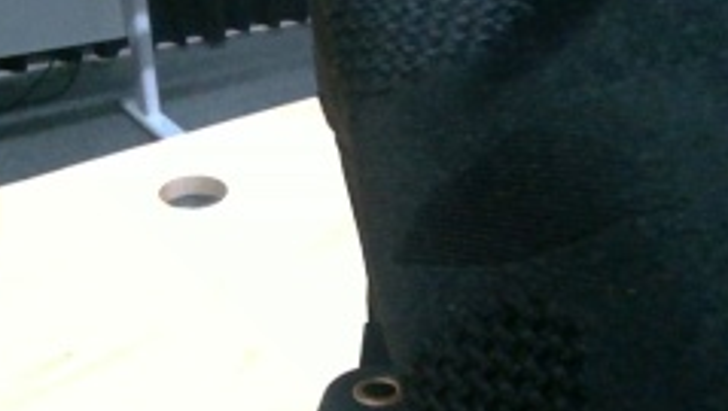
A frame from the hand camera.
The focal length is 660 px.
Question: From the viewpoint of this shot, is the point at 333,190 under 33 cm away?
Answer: No.

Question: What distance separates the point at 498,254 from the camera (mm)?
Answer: Roughly 65 mm.

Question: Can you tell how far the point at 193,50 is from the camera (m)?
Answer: The point at 193,50 sits about 2.390 m away.

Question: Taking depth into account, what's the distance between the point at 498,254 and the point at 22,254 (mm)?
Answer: Close to 430 mm.

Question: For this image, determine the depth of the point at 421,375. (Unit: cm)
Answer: 7.0 cm or so.

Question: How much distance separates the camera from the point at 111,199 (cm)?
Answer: It's roughly 48.6 cm from the lens.

